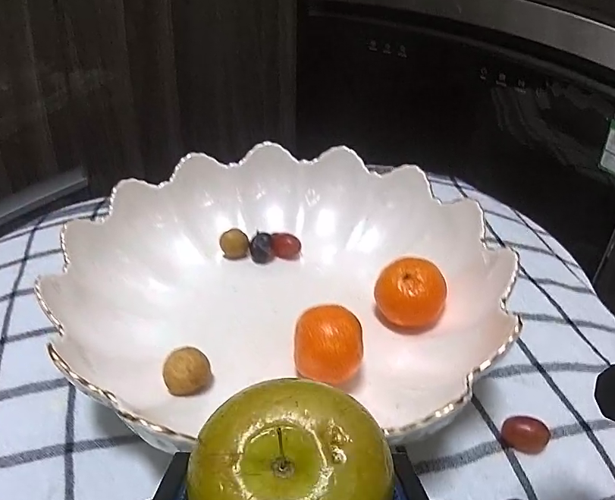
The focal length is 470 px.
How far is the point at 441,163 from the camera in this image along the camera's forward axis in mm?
678

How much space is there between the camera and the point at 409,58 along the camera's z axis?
636 millimetres

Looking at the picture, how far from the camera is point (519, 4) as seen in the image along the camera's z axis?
47.7 cm

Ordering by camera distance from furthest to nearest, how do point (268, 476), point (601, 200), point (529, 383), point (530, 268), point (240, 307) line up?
point (601, 200) → point (530, 268) → point (240, 307) → point (529, 383) → point (268, 476)

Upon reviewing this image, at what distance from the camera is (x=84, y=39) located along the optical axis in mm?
567

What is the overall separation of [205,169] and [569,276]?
31.9 cm

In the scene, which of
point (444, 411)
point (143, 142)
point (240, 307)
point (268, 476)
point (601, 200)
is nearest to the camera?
point (268, 476)

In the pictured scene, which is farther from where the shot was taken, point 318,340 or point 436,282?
point 436,282

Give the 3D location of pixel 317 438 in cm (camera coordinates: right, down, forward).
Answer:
(0.2, 3.7, 8.7)

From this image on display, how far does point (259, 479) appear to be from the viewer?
81mm

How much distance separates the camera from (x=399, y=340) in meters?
0.289

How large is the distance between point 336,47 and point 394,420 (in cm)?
66.2

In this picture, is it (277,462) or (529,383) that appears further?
(529,383)

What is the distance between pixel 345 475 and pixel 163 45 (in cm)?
72.5

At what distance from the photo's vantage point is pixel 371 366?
27.0 centimetres

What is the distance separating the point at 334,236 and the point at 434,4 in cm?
41.7

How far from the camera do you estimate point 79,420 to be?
23.2 cm

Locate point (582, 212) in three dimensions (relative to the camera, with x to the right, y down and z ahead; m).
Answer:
(0.351, -0.064, 0.527)

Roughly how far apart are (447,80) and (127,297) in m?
0.523

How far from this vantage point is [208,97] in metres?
0.767

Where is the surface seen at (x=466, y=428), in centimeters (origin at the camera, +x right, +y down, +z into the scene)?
(9.2, 9.7, 23.9)

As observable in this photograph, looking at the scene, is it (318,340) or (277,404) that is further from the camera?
(318,340)

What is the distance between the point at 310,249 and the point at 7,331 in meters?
0.241
